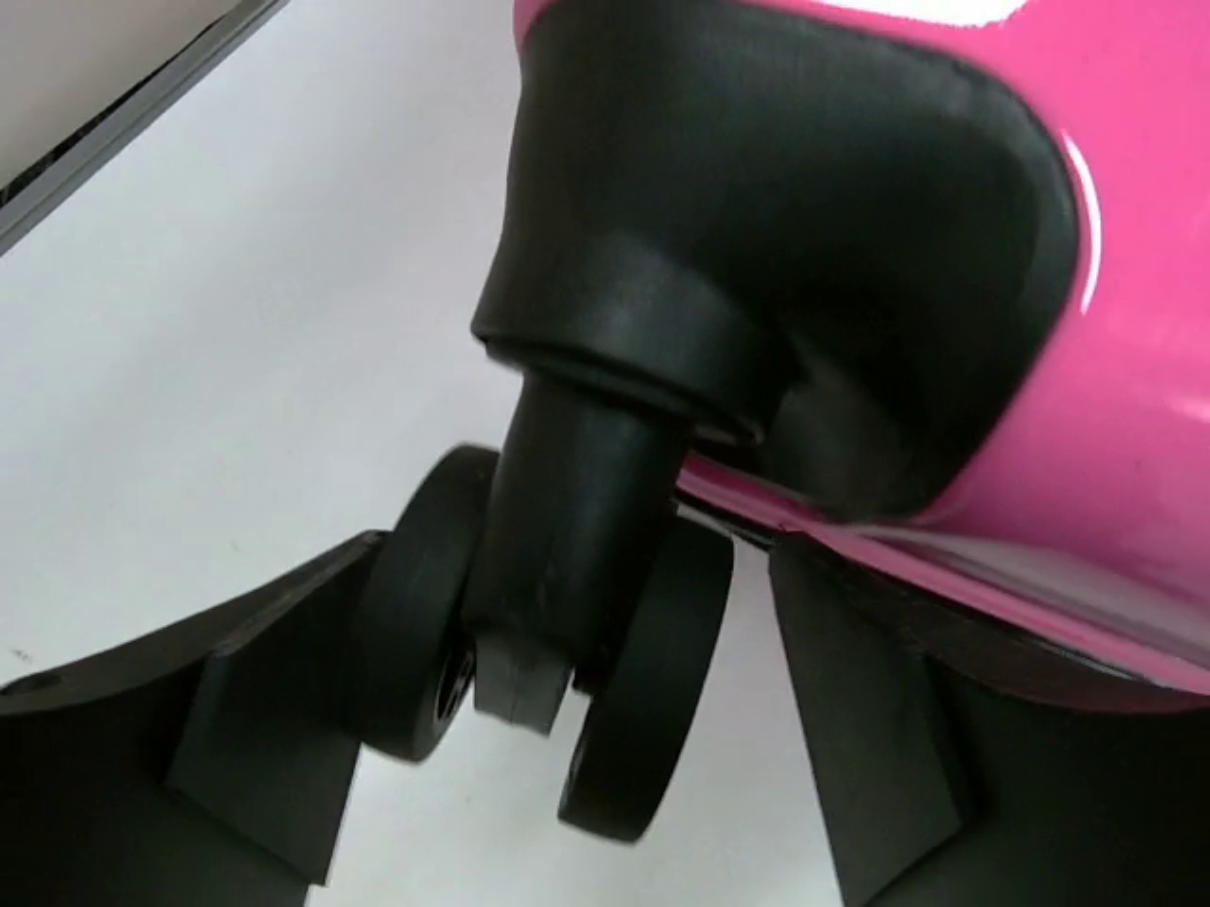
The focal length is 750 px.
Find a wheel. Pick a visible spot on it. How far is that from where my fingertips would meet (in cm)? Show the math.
Where the fingertips would meet: pixel (570, 551), depth ≈ 14.9 cm
Wheel: pixel (639, 713), depth ≈ 10.6 cm
Forward = object depth − fingertip depth = 10.6 − 14.9 = -4.3 cm
Right of the fingertips ≈ 1.2 cm
Down from the fingertips ≈ 1.8 cm
Distance = √(forward² + right² + down²) = √((-4.3)² + 1.2² + 1.8²) = 4.8 cm
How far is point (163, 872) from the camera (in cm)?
7.7
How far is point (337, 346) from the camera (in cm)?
32.1
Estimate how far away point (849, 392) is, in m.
0.096
